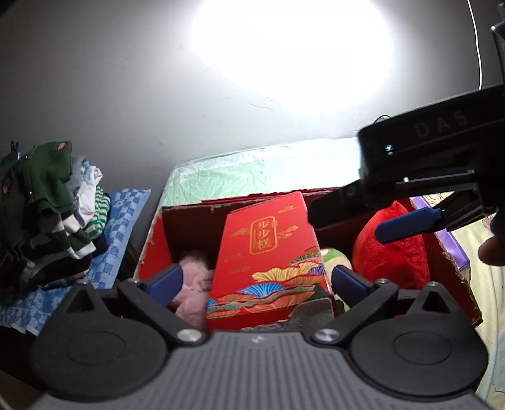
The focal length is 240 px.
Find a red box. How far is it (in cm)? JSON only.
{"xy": [269, 268], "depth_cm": 15.6}
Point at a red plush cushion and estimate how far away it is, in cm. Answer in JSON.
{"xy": [400, 261], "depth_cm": 16.5}
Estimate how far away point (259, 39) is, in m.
0.45
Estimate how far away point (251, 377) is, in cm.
4.4
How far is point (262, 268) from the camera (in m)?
0.16
